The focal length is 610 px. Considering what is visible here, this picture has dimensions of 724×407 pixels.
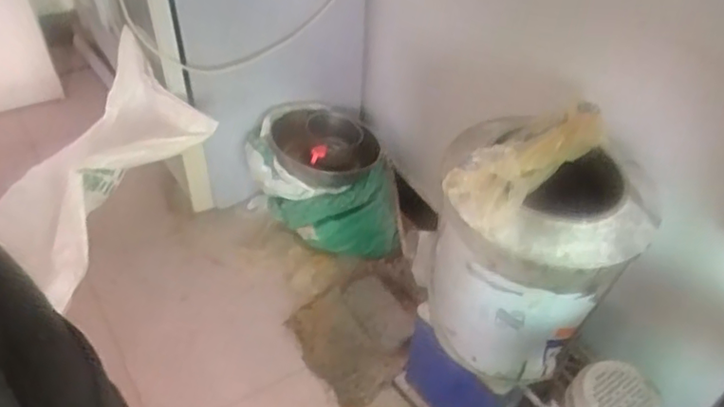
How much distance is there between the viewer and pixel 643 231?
91.0 centimetres

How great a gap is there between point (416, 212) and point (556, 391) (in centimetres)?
76.6

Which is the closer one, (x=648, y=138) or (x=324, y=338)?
(x=648, y=138)

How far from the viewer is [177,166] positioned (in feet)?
7.92

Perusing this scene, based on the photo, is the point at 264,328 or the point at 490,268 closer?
the point at 490,268

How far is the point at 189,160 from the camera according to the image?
1.97m

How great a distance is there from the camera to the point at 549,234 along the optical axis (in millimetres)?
900

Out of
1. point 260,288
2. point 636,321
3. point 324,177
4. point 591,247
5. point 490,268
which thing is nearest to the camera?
point 591,247

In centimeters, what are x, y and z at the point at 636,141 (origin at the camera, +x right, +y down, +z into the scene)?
(67.6, -15.3, 146.6)

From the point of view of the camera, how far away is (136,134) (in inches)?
72.91

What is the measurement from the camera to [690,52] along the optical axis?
114.9 centimetres

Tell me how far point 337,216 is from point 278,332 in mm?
389

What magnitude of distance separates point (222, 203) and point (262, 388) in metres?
0.73

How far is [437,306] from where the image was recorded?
3.998 feet

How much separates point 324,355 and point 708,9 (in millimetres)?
1305

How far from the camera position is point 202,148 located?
1.90 metres

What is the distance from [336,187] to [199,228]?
0.61 metres

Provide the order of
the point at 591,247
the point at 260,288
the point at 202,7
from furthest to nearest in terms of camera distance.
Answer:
1. the point at 260,288
2. the point at 202,7
3. the point at 591,247

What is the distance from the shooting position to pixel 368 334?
5.649 ft

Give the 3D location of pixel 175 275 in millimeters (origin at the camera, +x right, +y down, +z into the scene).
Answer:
(-594, 232, 1999)

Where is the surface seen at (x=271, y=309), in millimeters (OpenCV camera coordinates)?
(-277, 330, 1907)

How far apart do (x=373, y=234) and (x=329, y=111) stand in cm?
48.8

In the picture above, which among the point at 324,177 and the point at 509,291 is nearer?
the point at 509,291
